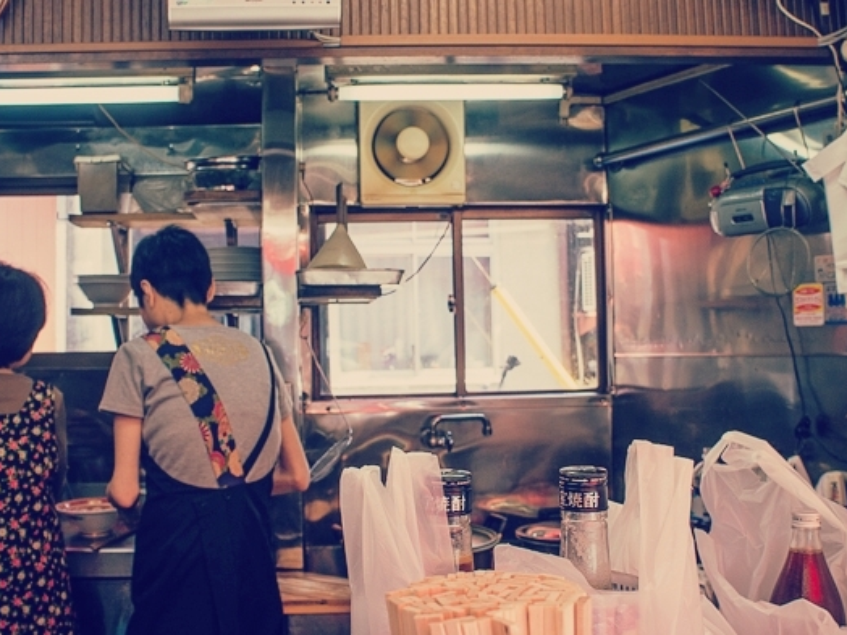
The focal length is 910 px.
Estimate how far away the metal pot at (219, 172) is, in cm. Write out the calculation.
Edges: (187, 167), (260, 164)
True span ~ 30.3 cm
Apparent span = sqrt((260 - 187)**2 + (167 - 164)**2) = 73 px
Distance from the camera = focal length * true span / apparent span = 910 * 30.3 / 73 = 377.7 cm
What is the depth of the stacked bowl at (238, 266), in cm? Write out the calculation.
Edges: (210, 264), (261, 264)
True span ~ 21.1 cm
Apparent span = 261 - 210 = 51 px
Distance from the camera = focal length * true span / apparent span = 910 * 21.1 / 51 = 376.5 cm
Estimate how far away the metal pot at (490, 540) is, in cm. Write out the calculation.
Edges: (490, 513), (482, 569)
True span ~ 19.4 cm
Apparent span = sqrt((490 - 482)**2 + (569 - 513)**2) = 57 px
Distance from the camera = focal length * true span / apparent span = 910 * 19.4 / 57 = 309.7 cm
